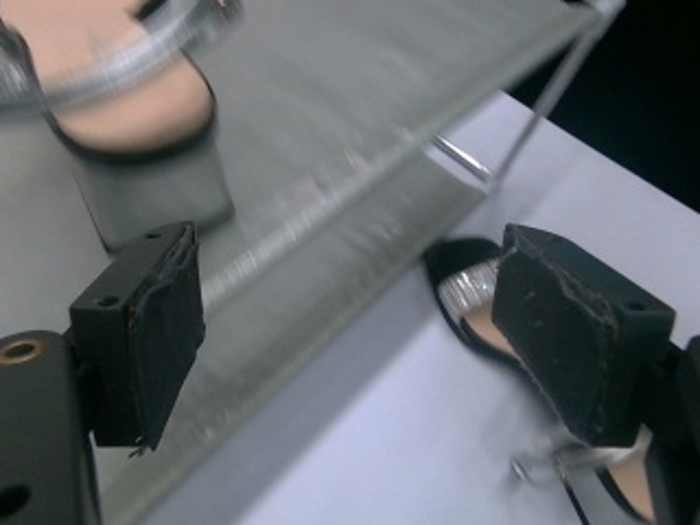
Q: Distance between pixel (x=197, y=432) and pixel (x=447, y=311) please
[cm]
A: 21.4 cm
Q: I need the actual distance from pixel (x=532, y=60) to pixel (x=460, y=195), not the on-screen one. [cm]
A: I'd say 20.2 cm.
Q: How far is pixel (x=447, y=311) from where the picture was taken? [cm]
A: Roughly 39.9 cm.
